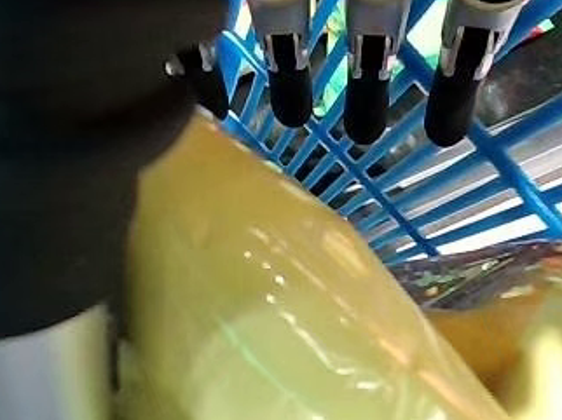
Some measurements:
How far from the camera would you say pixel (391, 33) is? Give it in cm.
About 14.3 centimeters.

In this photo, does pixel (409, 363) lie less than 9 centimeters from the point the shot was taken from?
Yep.

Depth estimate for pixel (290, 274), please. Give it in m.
0.073 meters or so.

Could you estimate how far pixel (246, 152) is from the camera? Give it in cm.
Maybe 8.1 centimeters.

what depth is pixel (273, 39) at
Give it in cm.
Roughly 15.1 centimeters.

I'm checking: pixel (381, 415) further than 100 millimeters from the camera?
Nope.

